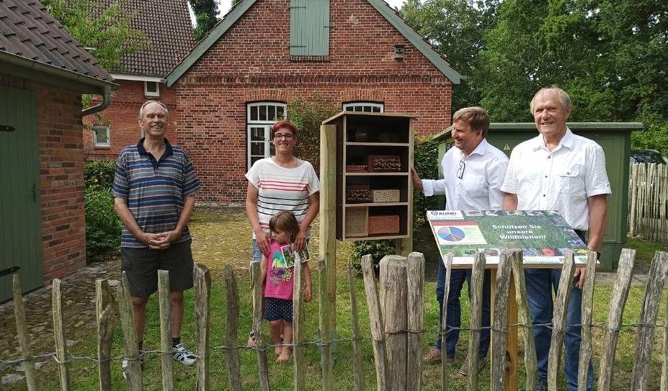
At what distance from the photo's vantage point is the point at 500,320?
7.27ft

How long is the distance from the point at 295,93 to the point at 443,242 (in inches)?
450

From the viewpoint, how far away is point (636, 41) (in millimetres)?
21891

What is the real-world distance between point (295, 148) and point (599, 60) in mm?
19409

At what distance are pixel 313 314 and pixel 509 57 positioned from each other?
2929 cm

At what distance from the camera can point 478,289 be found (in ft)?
7.08

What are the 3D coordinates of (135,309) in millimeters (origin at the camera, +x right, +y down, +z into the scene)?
(-1355, 779, 3316)

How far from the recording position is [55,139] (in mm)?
5949

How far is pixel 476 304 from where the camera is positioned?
2.15 meters

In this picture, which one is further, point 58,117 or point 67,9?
point 67,9

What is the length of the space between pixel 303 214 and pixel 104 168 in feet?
39.2

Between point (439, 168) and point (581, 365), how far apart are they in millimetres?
5882

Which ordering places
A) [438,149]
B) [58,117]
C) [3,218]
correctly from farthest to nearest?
[438,149], [58,117], [3,218]

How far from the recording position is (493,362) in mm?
2246

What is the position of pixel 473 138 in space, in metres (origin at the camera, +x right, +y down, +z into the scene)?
(0.95, -0.38, 3.28)

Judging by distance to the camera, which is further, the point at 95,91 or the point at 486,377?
the point at 95,91

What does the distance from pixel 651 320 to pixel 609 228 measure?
4.58m

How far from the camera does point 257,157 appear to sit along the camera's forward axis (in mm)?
13594

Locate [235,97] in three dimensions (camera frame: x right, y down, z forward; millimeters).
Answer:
(-2706, -2706, 13391)

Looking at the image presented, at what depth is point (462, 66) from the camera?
1572 inches

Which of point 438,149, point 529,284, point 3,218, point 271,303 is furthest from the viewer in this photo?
point 438,149

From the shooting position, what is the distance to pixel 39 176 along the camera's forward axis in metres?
5.64

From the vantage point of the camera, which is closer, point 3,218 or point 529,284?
point 529,284
